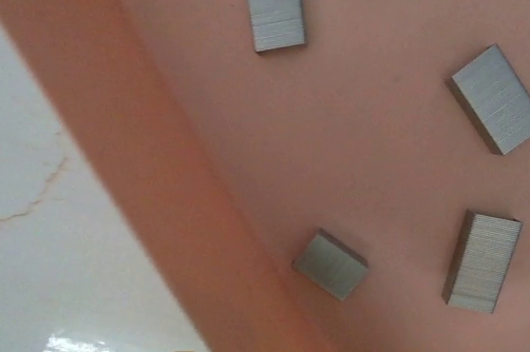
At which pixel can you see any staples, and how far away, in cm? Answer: (483, 260), 11.2 cm
